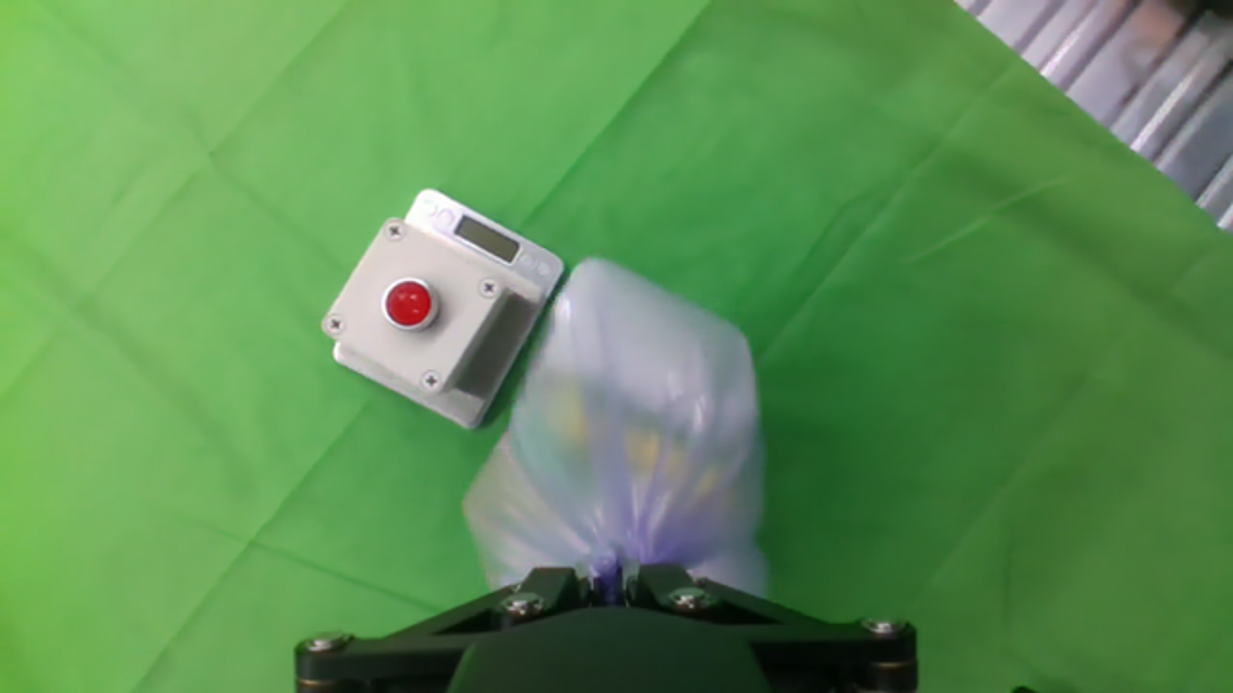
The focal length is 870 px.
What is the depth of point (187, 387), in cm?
56.8
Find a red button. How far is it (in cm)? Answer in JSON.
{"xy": [409, 297], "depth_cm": 46.0}
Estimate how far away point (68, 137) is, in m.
0.568
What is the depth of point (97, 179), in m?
0.568
